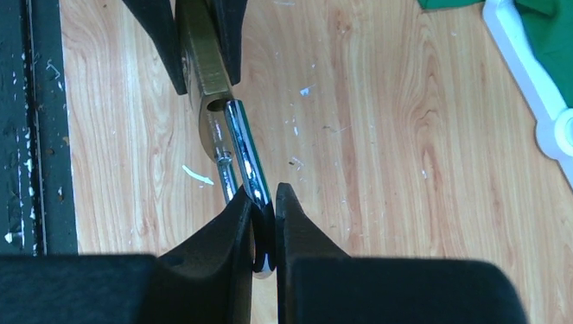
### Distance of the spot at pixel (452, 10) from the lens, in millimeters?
418 mm

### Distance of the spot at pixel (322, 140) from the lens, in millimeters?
383 mm

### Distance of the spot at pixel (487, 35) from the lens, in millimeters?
428 mm

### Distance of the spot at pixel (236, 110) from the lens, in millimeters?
130 mm

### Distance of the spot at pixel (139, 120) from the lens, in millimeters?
343 mm

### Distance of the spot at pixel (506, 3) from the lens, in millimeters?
408 mm

